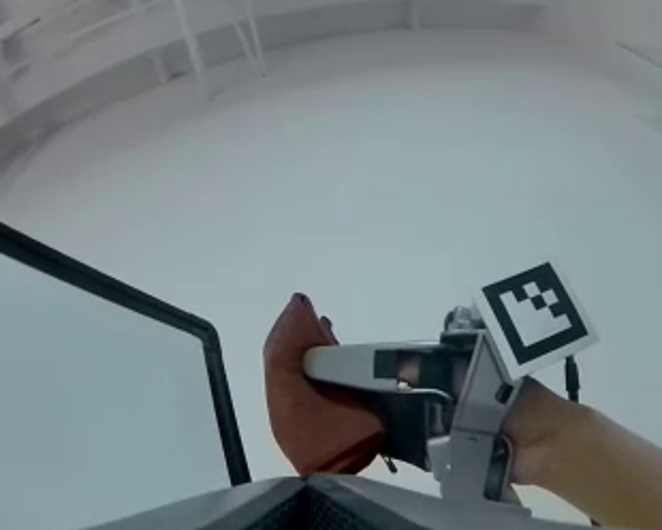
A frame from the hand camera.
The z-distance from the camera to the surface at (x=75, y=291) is 17.4 centimetres.
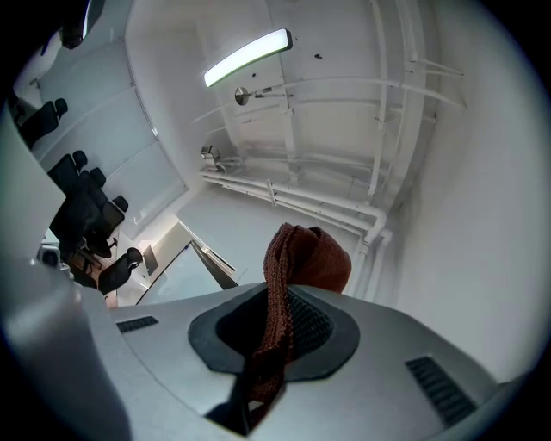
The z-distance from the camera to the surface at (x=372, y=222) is 118.9 centimetres.
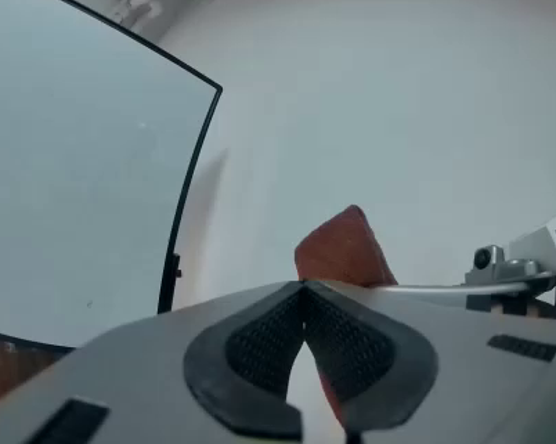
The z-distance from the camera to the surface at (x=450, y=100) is 53.6 centimetres.
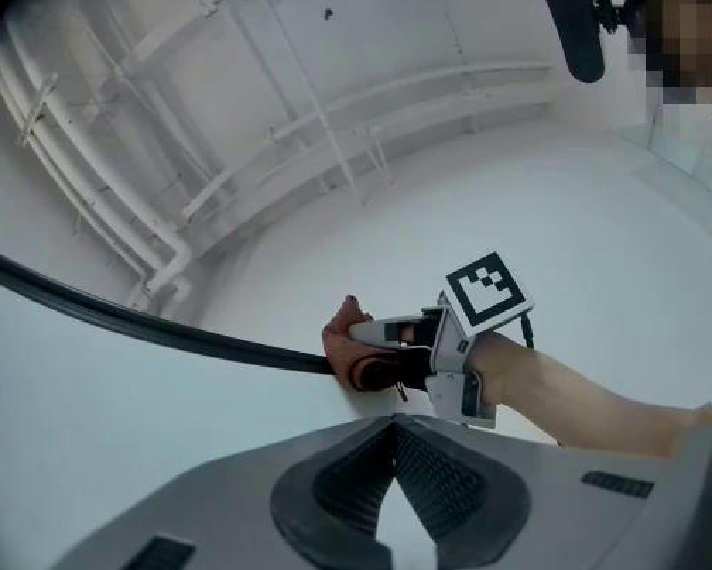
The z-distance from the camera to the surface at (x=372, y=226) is 121.5 centimetres.
